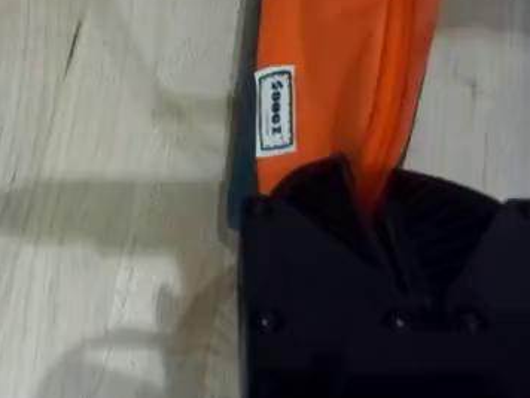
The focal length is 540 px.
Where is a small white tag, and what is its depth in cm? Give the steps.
Location: (274, 78)
Edge pixels: (274, 67), (276, 154)
Span in pixels = sqrt((276 - 274)^2 + (154 - 67)^2) = 87 px
Physical span: about 3.6 cm
Distance = focal length * physical span / span in pixels = 540 * 3.6 / 87 = 22.3 cm
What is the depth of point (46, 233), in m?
0.25
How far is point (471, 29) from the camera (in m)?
0.30
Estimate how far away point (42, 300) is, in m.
0.24
